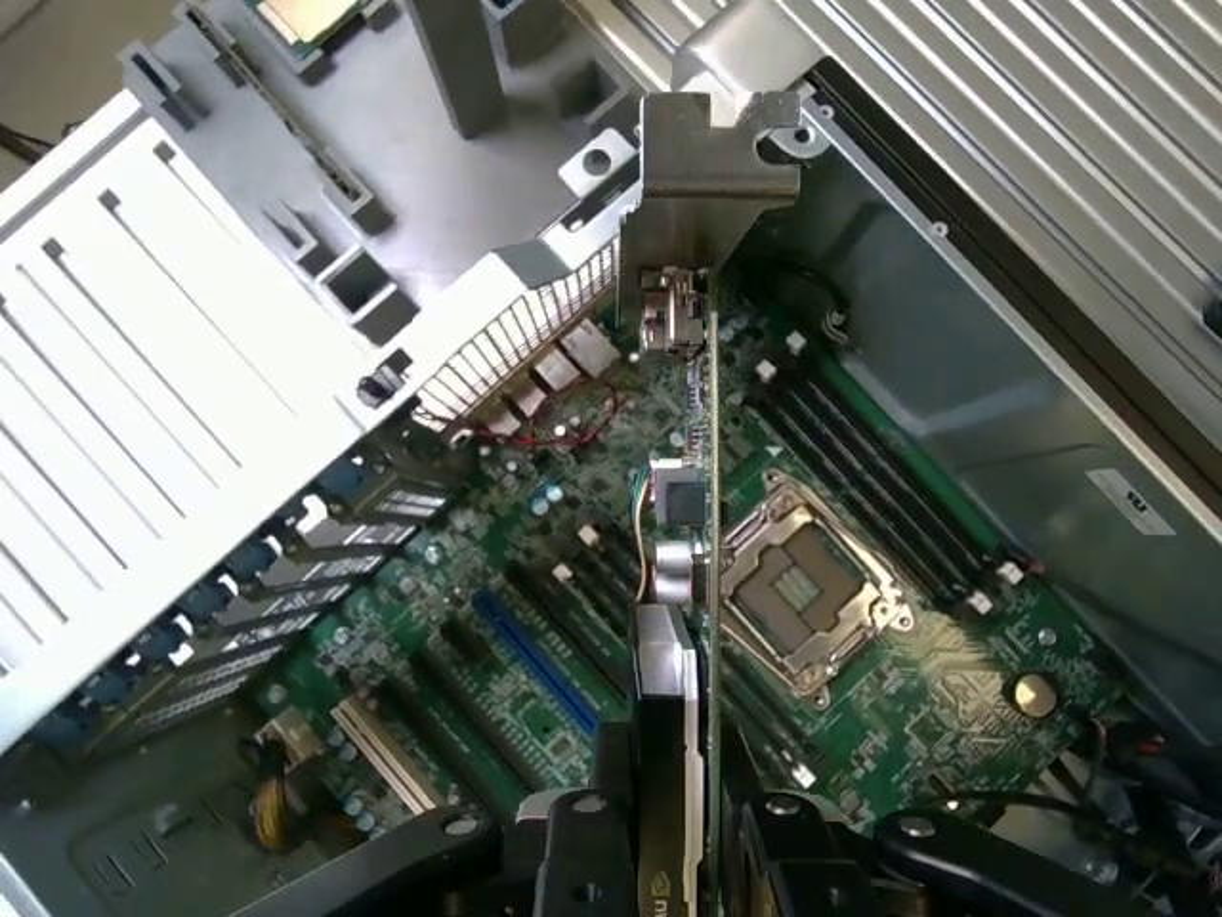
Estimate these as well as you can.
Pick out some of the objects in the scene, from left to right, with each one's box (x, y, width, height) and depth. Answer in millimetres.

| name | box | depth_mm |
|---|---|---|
| ribbed metal panel | [0, 94, 372, 645] | 401 |
| green motherboard | [260, 306, 857, 521] | 363 |
| black memory slot | [378, 680, 139, 145] | 360 |
| black memory slot | [411, 651, 137, 140] | 359 |
| ribbed metal panel | [418, 239, 201, 183] | 300 |
| black memory slot | [439, 617, 57, 52] | 362 |
| blue expansion slot | [472, 590, 128, 147] | 357 |
| black memory slot | [504, 562, 126, 137] | 365 |
| black memory slot | [565, 554, 65, 86] | 363 |
| black memory slot | [590, 550, 50, 56] | 362 |
| black memory slot | [598, 523, 42, 65] | 364 |
| CPU socket | [722, 470, 191, 235] | 361 |
| black memory slot | [722, 651, 86, 102] | 356 |
| black memory slot | [724, 699, 65, 90] | 352 |
| black memory slot | [752, 394, 205, 206] | 368 |
| black memory slot | [771, 384, 203, 204] | 368 |
| ribbed metal panel | [777, 0, 445, 443] | 406 |
| black memory slot | [794, 376, 193, 201] | 363 |

